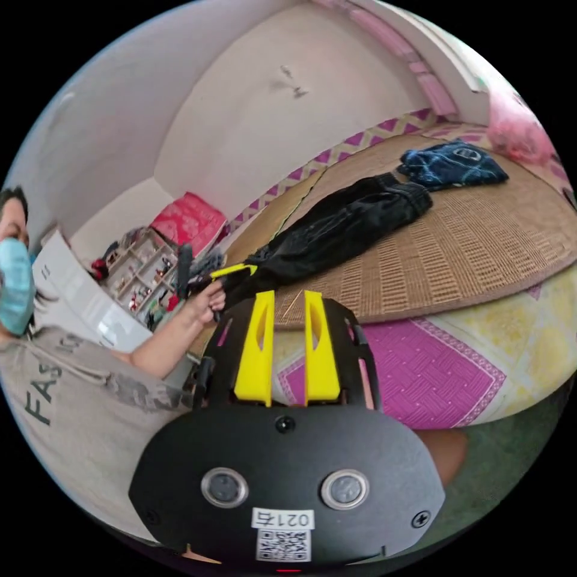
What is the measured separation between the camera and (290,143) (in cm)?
168.9

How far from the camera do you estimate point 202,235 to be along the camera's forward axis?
108.63 inches

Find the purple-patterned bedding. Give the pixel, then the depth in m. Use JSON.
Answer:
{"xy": [421, 372], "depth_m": 0.167}

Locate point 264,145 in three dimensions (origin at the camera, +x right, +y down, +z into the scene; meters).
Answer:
(-0.365, -2.016, 1.796)

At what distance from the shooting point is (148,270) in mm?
2391

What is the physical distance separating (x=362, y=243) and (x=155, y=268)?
336.5 centimetres

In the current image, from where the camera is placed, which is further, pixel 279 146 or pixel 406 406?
pixel 279 146

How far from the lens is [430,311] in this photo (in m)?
0.201

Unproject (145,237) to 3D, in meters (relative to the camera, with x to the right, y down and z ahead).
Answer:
(-2.674, -1.016, 2.340)

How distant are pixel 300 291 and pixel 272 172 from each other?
7.972 feet

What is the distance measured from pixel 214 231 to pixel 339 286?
3183 mm

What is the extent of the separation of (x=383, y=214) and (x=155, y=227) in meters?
3.353

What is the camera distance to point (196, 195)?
9.022 feet

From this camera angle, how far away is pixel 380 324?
254 mm

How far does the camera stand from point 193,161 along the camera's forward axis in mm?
2153

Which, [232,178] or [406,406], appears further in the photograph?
[232,178]

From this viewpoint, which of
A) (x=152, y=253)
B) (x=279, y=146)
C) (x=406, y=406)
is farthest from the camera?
(x=152, y=253)

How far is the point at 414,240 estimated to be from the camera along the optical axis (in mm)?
296
